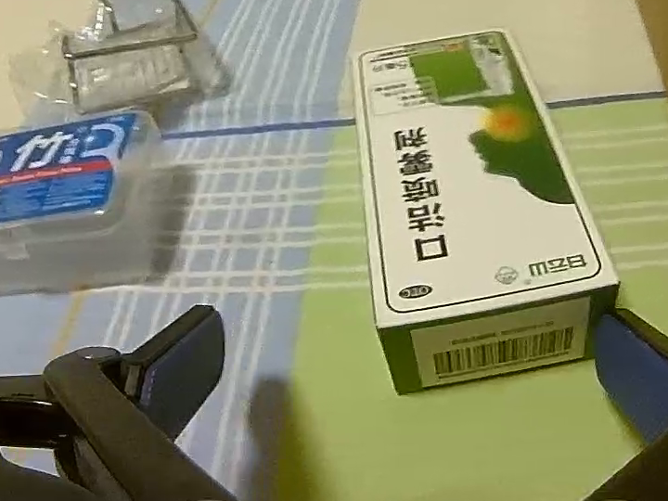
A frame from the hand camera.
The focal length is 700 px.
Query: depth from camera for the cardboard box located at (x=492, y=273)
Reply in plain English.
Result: 0.152 m from the camera.
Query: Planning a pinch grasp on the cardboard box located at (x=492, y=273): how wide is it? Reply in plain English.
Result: Somewhere near 0.052 m.
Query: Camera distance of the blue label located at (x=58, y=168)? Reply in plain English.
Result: That's 0.200 m.
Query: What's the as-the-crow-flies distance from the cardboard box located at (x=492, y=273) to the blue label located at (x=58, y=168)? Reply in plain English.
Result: roughly 0.139 m
